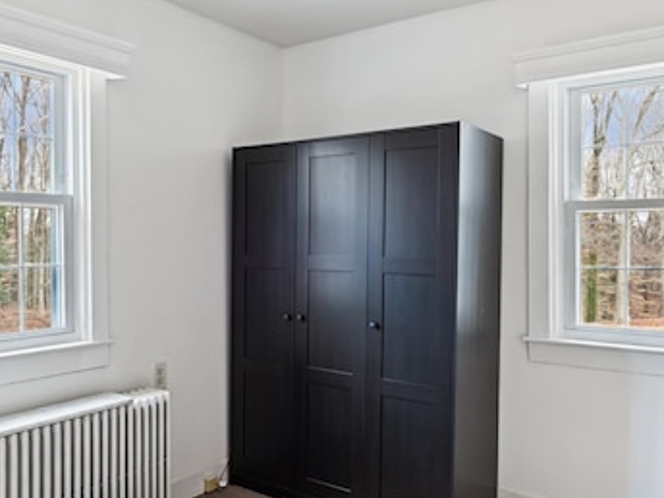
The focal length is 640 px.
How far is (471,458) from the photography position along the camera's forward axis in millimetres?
3042

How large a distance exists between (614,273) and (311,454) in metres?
1.68

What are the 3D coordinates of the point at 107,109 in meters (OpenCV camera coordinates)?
(-1.02, -0.64, 2.80)

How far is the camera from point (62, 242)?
2654 mm

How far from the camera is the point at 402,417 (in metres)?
2.98

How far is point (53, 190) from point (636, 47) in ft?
8.49

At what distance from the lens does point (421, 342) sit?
2.93m

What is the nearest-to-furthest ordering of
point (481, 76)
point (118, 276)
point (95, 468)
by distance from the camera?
point (95, 468) → point (118, 276) → point (481, 76)

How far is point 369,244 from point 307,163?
543 millimetres

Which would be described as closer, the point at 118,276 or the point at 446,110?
the point at 118,276

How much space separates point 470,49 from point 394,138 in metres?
0.77

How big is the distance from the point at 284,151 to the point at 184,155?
0.52 m

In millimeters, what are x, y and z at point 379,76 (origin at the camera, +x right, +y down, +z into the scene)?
(243, -960, 3703)

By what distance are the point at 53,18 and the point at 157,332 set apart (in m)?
1.51

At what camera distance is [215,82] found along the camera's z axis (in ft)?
11.4

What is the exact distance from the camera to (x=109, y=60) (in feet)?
8.92

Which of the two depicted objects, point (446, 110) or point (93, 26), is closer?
point (93, 26)

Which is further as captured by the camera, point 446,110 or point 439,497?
point 446,110

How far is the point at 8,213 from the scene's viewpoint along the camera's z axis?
2.45 meters

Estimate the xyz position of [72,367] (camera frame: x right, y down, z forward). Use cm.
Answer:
(-113, 52, 261)

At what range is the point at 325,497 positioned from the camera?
3173mm

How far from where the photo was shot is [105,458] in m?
2.48

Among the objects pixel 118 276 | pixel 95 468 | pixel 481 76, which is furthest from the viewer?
pixel 481 76
